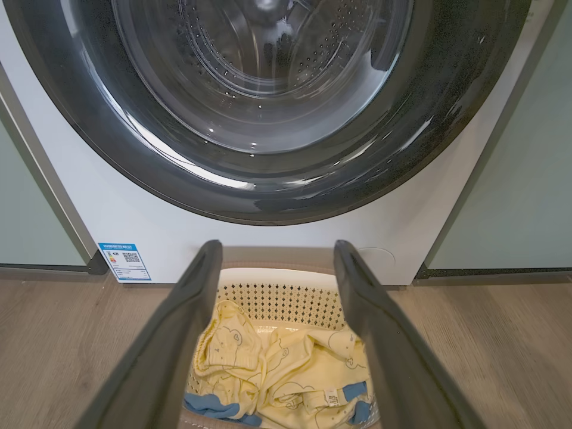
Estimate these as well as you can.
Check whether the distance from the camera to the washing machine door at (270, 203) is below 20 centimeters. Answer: No.
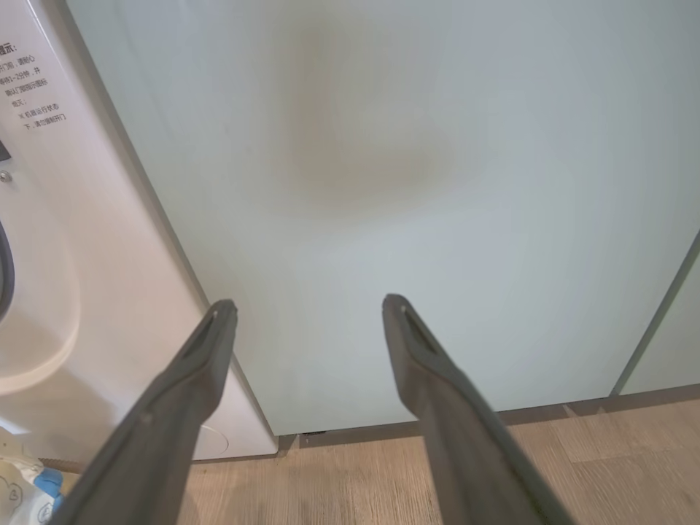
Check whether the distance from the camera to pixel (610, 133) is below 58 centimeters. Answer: Yes.
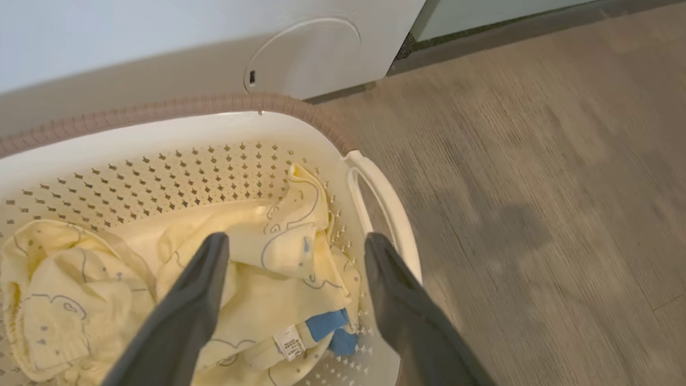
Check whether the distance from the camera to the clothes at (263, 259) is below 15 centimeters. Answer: No.
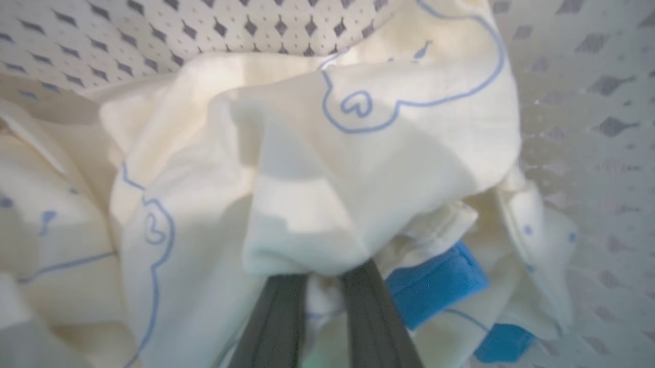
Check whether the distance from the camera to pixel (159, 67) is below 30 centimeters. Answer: Yes.
